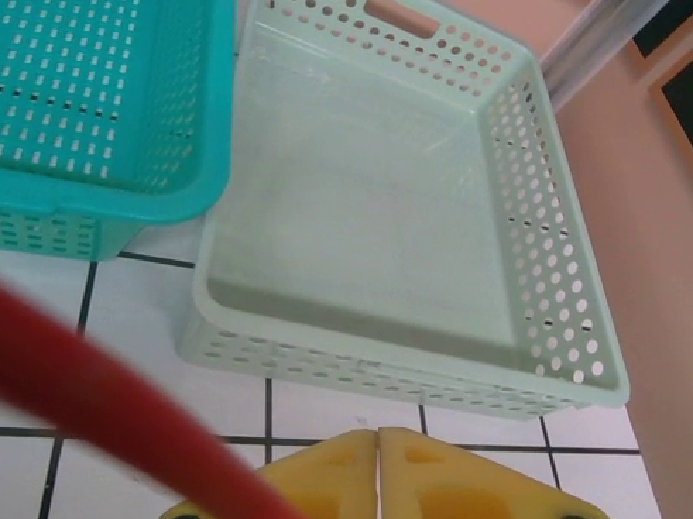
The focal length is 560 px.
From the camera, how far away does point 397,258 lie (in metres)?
0.404

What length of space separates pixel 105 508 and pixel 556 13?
0.602 metres

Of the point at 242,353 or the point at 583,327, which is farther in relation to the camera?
the point at 583,327

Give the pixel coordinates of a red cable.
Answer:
(83, 388)

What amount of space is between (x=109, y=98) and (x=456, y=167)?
11.08 inches

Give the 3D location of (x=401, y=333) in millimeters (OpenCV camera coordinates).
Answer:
(37, 49, 371)

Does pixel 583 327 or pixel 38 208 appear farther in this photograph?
pixel 583 327

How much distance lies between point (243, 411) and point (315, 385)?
4.4 centimetres

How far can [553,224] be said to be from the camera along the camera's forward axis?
408 mm

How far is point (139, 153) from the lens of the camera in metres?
0.343

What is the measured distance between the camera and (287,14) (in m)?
0.461

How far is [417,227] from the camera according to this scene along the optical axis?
0.429 meters

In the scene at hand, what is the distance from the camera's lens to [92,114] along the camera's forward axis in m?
0.352

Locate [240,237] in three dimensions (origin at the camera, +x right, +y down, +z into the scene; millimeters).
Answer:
(-67, -14, 354)

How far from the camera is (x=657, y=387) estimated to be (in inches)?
18.33

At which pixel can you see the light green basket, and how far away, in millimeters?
(367,220), 410 millimeters

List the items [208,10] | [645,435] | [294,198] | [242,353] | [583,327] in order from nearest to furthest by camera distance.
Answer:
[242,353], [208,10], [583,327], [294,198], [645,435]

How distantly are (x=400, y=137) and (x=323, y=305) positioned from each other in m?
0.189

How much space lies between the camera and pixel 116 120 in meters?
0.358
